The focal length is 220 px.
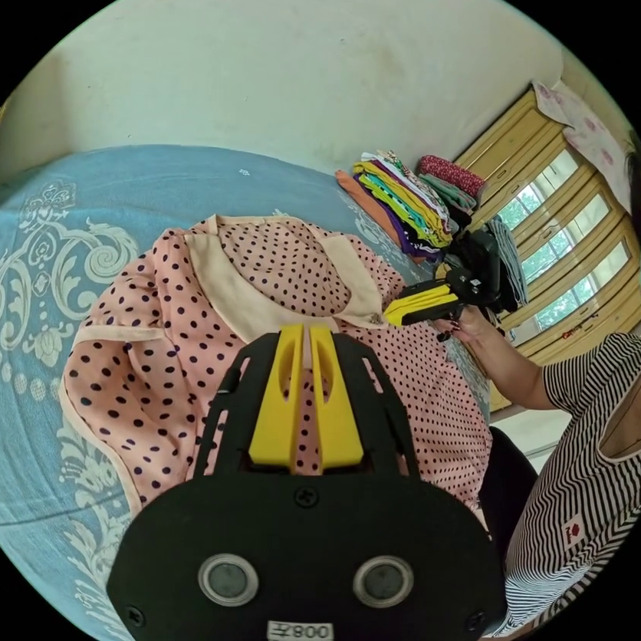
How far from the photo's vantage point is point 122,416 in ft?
0.350

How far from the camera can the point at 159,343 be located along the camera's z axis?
167mm

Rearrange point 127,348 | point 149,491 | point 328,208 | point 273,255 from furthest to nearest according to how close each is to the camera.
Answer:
point 328,208 → point 273,255 → point 127,348 → point 149,491

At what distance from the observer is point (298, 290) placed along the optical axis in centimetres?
32.6

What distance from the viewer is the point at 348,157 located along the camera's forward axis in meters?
0.812

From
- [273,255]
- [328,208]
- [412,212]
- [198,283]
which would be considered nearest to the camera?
[198,283]

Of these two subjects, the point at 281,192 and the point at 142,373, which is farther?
the point at 281,192

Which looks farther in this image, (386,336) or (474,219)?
(474,219)

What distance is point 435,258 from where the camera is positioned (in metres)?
0.909

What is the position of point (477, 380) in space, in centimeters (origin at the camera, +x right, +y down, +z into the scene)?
(53.5, 19.2, 60.2)

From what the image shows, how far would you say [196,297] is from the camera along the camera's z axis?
0.203 meters

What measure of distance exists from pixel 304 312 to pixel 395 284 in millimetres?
284

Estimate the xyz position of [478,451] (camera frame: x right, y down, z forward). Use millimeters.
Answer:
(409, 320, 398)

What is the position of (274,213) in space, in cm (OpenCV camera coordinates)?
(-9.2, -22.4, 41.3)

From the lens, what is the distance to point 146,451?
11.1 cm

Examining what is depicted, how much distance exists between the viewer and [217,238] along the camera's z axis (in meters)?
0.276

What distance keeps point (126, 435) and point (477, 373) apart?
2.895ft

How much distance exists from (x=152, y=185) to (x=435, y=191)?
52.63 inches

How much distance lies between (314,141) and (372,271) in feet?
1.951

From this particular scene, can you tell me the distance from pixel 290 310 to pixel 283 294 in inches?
1.10

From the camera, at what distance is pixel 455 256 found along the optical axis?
110.0 cm

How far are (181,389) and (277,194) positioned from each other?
47.8 centimetres

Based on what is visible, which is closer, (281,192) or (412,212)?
(281,192)
